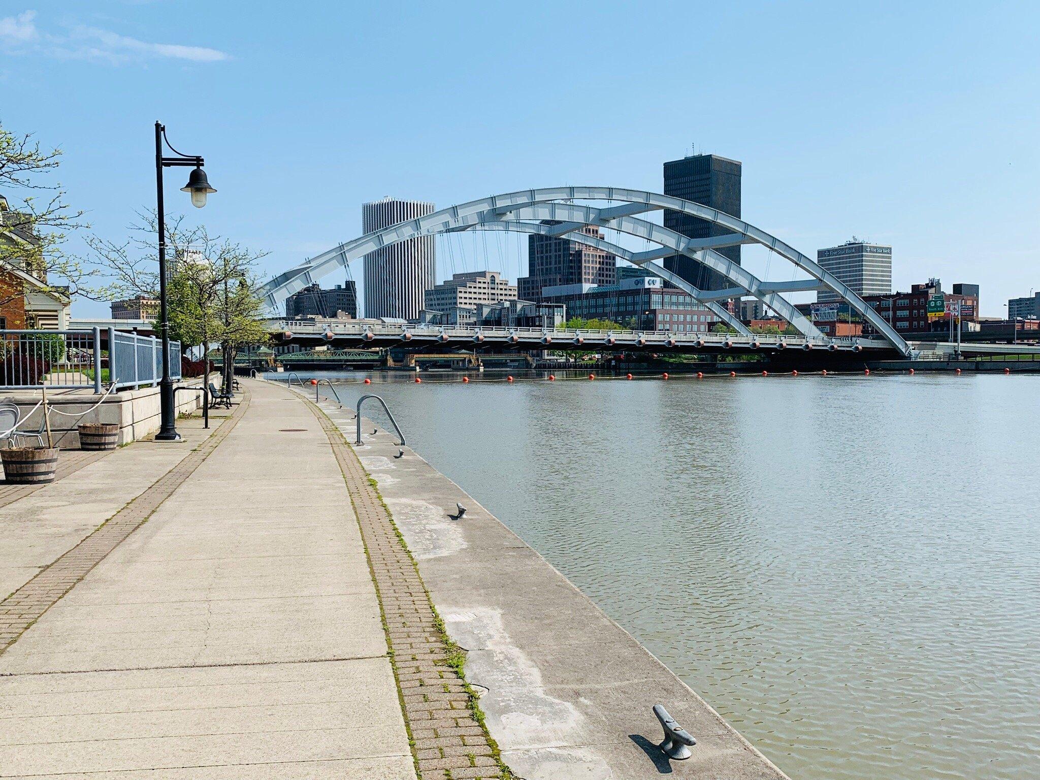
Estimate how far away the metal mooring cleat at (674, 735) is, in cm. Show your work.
Edges: (653, 705), (693, 745)
Real size ≈ 27.9 cm
Apparent size = √((693 − 653)² + (745 − 705)²) = 57 px
Focal length ≈ 860 px
Depth = focal length × real size / apparent size = 860 × 27.9 / 57 = 420.9 cm
